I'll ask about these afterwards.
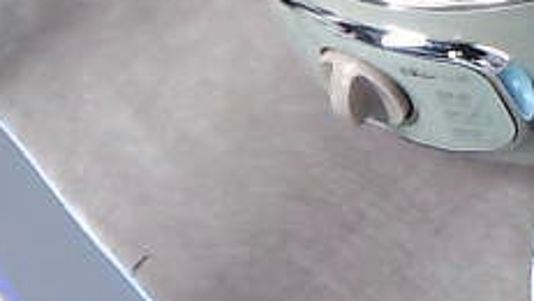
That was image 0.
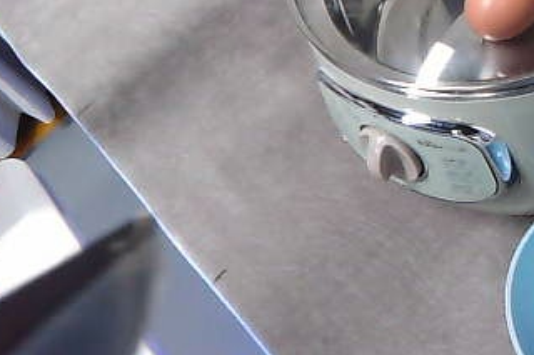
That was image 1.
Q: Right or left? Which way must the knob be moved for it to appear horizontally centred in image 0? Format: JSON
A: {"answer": "left"}
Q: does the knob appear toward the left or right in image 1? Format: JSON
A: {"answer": "right"}
